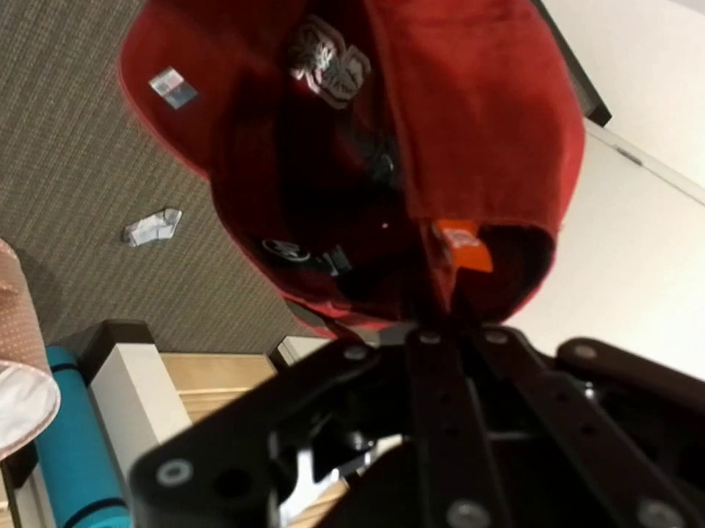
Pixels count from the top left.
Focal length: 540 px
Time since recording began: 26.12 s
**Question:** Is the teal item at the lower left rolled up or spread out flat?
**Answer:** The teal item is rolled up.

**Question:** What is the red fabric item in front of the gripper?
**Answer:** A baseball cap

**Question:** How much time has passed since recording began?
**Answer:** 26.12 s have passed since recording began.

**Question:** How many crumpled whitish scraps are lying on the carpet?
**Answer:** One

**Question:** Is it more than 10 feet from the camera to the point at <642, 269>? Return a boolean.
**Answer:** False

